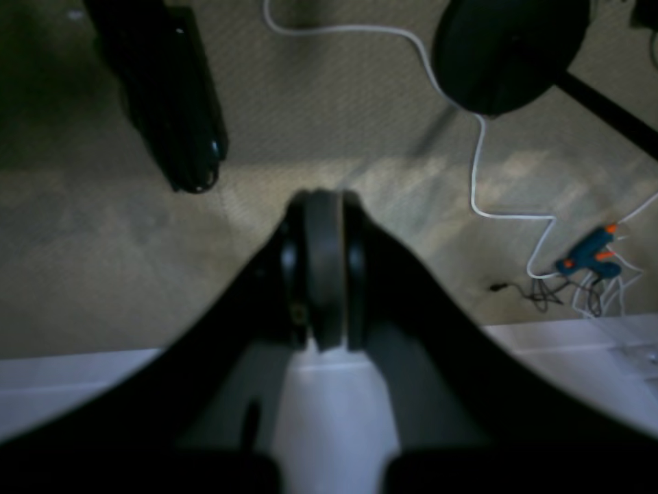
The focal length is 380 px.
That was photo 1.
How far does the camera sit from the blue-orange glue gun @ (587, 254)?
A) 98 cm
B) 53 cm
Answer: A) 98 cm
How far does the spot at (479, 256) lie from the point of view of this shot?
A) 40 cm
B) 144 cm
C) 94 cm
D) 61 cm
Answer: C) 94 cm
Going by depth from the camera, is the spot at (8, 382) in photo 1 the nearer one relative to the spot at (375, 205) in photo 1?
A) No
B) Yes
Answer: A) No
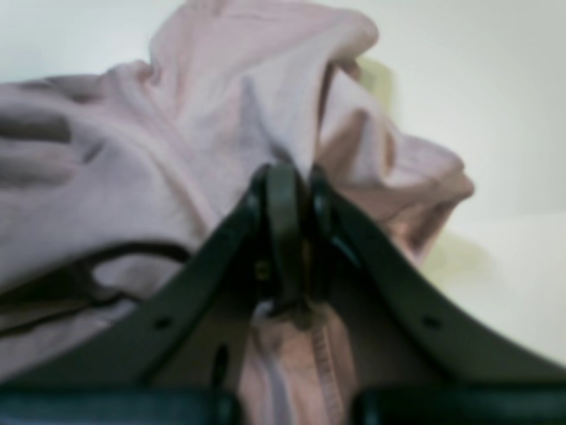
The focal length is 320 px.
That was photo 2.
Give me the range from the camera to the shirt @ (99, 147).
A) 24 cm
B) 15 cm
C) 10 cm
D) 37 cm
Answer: B) 15 cm
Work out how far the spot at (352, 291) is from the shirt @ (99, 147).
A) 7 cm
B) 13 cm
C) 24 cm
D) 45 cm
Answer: B) 13 cm
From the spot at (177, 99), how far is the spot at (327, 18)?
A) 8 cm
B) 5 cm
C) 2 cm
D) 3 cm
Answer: A) 8 cm
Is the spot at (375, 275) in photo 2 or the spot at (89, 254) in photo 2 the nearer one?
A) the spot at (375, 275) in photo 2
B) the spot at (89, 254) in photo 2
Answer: A) the spot at (375, 275) in photo 2
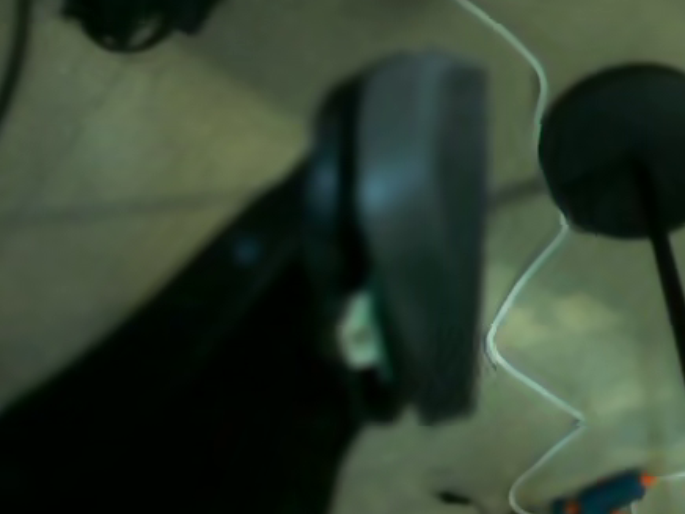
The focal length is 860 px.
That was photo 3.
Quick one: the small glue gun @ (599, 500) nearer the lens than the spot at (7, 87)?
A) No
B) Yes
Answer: A) No
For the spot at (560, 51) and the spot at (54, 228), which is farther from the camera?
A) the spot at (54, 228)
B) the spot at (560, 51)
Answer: A) the spot at (54, 228)
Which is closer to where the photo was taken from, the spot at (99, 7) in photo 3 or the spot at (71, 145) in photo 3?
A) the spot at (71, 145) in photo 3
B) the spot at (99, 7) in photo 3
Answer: B) the spot at (99, 7) in photo 3
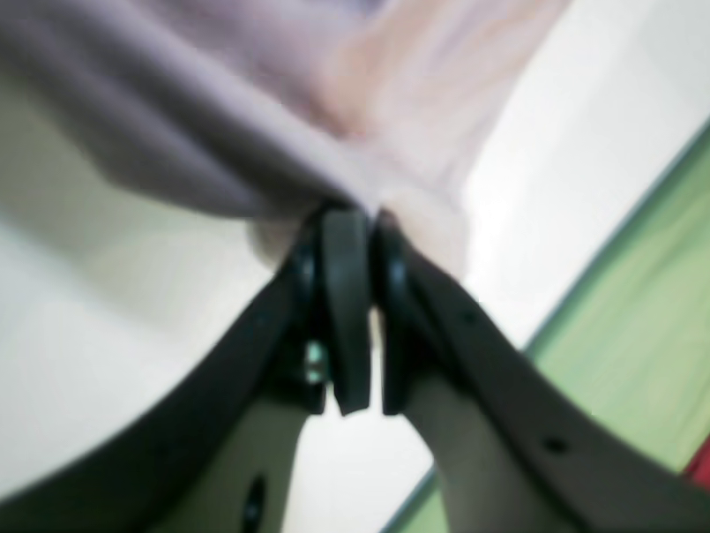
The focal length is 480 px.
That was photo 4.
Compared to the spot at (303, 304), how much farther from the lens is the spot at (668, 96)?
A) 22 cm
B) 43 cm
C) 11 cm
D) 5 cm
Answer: A) 22 cm
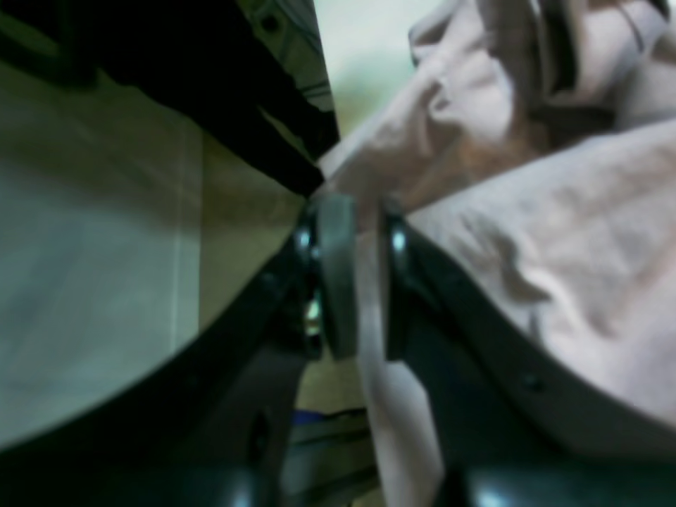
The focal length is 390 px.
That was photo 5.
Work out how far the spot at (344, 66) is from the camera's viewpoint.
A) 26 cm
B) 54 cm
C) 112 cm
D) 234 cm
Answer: A) 26 cm
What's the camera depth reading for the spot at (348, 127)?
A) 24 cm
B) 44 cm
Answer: A) 24 cm
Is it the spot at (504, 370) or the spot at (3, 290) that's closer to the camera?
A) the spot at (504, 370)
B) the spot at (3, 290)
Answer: A) the spot at (504, 370)
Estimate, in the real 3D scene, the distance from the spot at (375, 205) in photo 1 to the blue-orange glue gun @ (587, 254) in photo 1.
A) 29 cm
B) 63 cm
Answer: B) 63 cm
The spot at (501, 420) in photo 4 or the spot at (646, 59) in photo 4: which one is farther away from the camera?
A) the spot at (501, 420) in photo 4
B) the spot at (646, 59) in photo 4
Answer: B) the spot at (646, 59) in photo 4
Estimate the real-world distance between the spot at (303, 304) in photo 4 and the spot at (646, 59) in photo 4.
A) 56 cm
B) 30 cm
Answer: B) 30 cm
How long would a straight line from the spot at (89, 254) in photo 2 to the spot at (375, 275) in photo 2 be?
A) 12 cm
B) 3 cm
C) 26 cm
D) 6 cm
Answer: A) 12 cm
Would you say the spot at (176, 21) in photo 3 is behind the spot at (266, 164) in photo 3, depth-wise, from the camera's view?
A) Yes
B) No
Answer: B) No
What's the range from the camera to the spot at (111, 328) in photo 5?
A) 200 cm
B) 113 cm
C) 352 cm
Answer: B) 113 cm
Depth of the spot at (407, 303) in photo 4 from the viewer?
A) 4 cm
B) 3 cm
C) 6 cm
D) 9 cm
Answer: D) 9 cm
